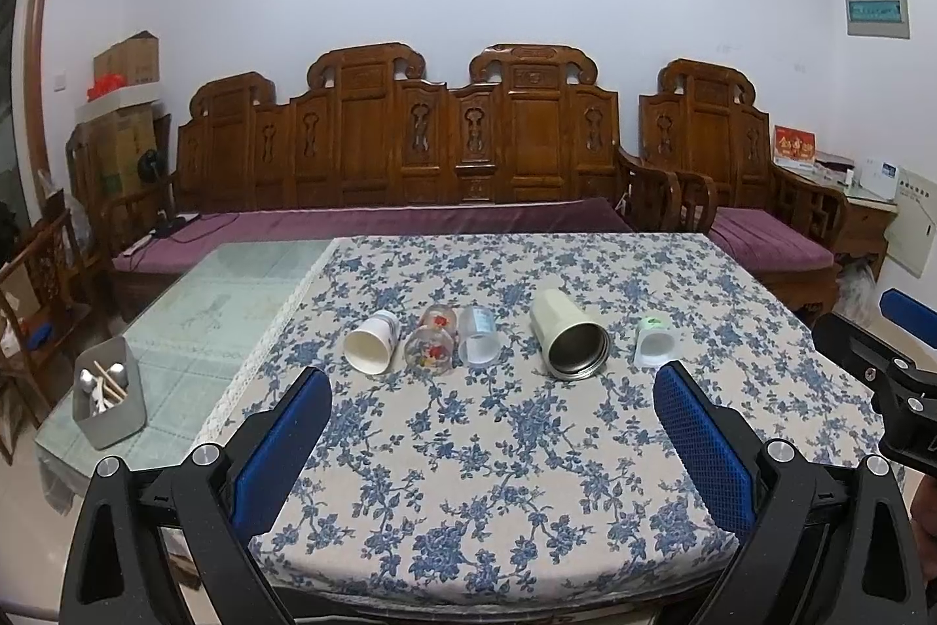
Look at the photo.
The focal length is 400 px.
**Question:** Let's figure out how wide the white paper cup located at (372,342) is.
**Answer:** Around 67 mm.

